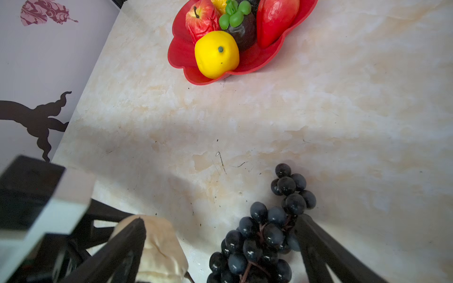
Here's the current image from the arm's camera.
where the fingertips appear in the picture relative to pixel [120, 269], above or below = above
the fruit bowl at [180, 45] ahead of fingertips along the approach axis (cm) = 28.5
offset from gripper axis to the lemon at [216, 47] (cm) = left 0.8 and up 9.1
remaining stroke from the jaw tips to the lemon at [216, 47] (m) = 0.175
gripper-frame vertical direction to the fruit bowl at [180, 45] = up
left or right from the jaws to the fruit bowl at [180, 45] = left
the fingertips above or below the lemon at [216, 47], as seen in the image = below
